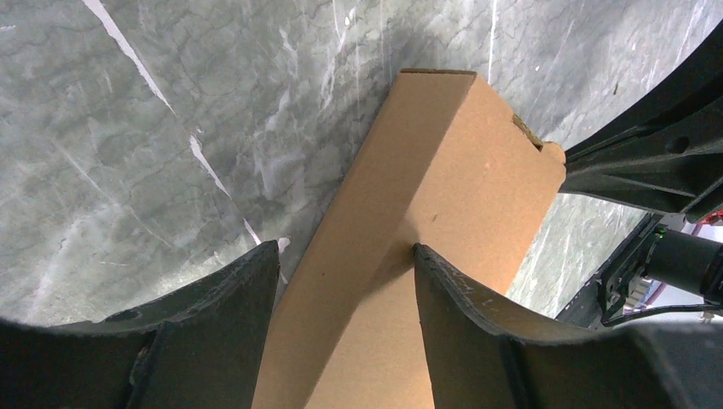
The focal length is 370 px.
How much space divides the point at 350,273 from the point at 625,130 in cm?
16.7

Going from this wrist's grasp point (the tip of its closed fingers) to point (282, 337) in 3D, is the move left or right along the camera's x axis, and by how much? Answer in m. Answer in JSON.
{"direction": "left", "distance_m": 0.030}

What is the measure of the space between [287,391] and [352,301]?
0.162ft

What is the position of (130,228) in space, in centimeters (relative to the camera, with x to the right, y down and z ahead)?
(-8.7, 0.8, 13.8)

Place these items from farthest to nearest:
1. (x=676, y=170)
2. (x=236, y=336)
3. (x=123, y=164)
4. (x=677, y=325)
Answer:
(x=676, y=170) > (x=123, y=164) > (x=236, y=336) > (x=677, y=325)

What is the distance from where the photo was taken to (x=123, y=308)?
144mm

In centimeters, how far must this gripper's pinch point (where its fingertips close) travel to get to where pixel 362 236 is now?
1.0

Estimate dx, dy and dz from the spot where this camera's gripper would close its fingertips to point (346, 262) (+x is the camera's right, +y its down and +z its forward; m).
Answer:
(0.000, 0.006, 0.007)

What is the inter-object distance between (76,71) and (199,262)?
0.081 metres

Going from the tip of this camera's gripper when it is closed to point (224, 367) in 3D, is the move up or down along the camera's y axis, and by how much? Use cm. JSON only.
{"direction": "down", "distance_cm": 2.2}

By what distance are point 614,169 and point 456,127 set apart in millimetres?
124

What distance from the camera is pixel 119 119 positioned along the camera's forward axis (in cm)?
12.7

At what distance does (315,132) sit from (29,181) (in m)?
0.104

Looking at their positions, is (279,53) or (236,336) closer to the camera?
(236,336)

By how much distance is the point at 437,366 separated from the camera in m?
0.103

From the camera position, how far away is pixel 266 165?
160 millimetres

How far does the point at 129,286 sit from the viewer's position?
14.3 centimetres

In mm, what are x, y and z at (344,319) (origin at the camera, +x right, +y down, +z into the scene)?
(-7, 44, 145)

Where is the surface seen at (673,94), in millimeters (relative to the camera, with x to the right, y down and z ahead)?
(153, -55, 178)

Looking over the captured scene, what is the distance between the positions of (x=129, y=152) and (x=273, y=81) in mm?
61

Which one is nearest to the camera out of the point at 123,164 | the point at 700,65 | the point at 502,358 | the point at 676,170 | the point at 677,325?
the point at 677,325

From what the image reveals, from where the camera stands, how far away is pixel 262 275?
0.123 m

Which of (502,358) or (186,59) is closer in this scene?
(502,358)

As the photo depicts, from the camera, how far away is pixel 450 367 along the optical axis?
0.290ft

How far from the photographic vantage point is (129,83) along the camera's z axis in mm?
125

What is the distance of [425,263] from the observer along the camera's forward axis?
12.1 cm

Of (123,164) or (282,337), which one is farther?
(282,337)
